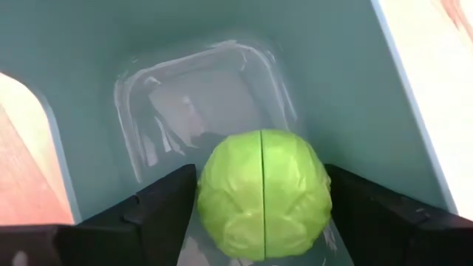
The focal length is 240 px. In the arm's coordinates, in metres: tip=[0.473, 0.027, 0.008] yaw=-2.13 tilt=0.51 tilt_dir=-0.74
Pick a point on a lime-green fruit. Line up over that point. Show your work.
Lime-green fruit: pixel (263, 193)
Going straight down, the gripper lands at: (260, 176)
Error right in the picture ≈ -0.005 m
Error up in the picture ≈ -0.005 m
Picture right, in the arm's axes = (cos(yaw), sin(yaw)) = (cos(-2.13), sin(-2.13)) = (-0.531, -0.848)
Picture up, in the arm's axes = (-sin(yaw), cos(yaw)) = (0.848, -0.531)
Move = error right × picture right + error up × picture up = -0.005 × (-0.531, -0.848) + (-0.005) × (0.848, -0.531) = (-0.002, 0.007) m
Goal = tip + move = (0.473, 0.027) + (-0.002, 0.007) = (0.471, 0.034) m
Length of the move = √((-0.002)² + 0.007²) = 0.007 m
Lined up before moving (within 0.02 m)? 0.007 < 0.02, so yes
